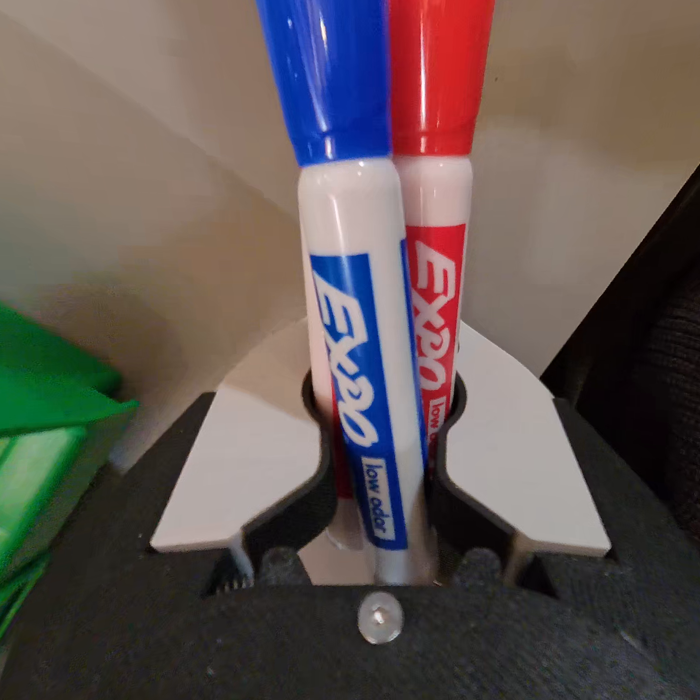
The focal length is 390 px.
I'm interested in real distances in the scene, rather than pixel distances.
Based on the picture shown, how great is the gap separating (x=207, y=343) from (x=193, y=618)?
0.388 ft

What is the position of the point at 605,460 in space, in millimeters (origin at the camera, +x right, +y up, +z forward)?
(51, -22, 72)

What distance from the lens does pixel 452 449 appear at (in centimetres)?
7.7

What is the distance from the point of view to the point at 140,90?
149 millimetres

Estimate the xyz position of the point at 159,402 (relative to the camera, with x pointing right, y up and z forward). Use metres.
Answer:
(-0.074, -0.021, 0.162)

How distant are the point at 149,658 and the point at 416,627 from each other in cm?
3.2

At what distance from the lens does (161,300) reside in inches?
6.19

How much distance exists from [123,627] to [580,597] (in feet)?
0.208

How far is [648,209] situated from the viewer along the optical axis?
147mm

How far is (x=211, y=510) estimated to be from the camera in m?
0.070

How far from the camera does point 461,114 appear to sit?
0.208 ft

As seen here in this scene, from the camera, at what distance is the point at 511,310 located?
0.154 m

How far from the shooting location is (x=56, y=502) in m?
0.122

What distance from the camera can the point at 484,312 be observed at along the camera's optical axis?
15.4 centimetres

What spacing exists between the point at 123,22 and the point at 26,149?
0.056m

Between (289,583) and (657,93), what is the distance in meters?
0.207

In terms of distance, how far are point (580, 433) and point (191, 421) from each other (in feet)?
0.279

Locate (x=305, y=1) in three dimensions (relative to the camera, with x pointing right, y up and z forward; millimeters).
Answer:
(-5, 42, 48)
